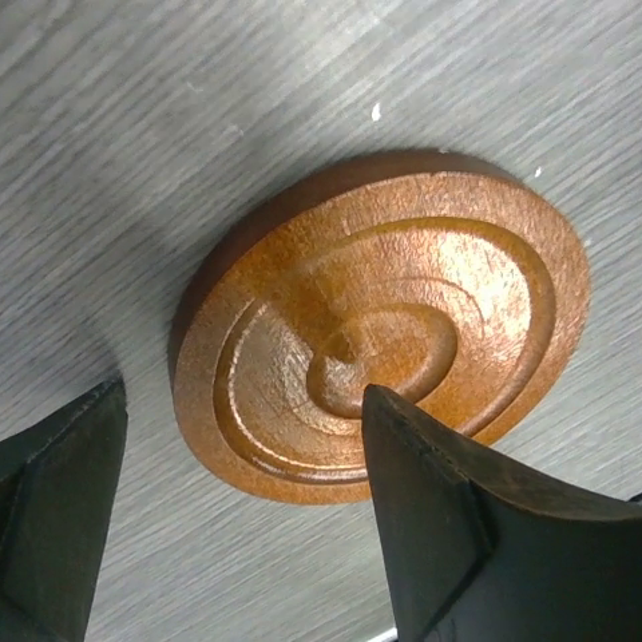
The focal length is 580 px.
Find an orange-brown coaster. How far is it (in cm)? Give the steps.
Pixel: (399, 280)
Opposite edges: (175, 410), (573, 231)
Apparent size = sqrt((573 - 175)^2 + (410 - 231)^2) = 436 px
True size: about 10.3 cm
Depth = focal length * true size / apparent size = 580 * 10.3 / 436 = 13.7 cm
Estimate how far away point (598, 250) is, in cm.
15.3
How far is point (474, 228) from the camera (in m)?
0.127
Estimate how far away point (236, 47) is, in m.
0.105
